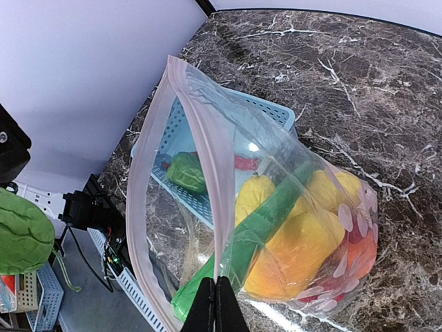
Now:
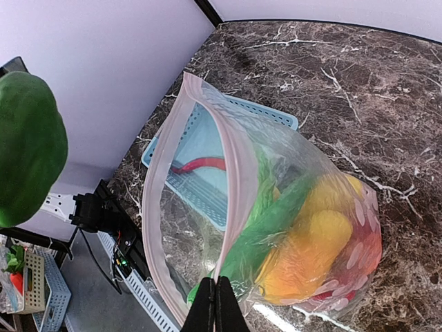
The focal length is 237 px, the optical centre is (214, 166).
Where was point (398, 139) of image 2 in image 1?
[399, 134]
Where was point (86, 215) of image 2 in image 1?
[76, 215]
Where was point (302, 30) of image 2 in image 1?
[298, 20]
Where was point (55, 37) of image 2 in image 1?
[42, 28]
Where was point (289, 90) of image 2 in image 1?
[284, 81]
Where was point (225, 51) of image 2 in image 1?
[218, 41]
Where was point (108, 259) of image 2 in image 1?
[100, 257]
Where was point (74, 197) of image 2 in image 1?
[64, 196]
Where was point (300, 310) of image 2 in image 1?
[296, 311]
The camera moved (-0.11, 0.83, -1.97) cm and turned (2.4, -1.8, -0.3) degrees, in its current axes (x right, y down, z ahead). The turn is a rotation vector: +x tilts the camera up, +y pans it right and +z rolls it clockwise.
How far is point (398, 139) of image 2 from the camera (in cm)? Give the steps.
Match in image 1: (399, 134)
Lens distortion: too large to triangulate
Depth by eye ≈ 31.5 cm
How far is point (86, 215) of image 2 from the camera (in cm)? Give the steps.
Match in image 1: (76, 215)
Lens distortion: too large to triangulate
Depth by eye ≈ 48.1 cm
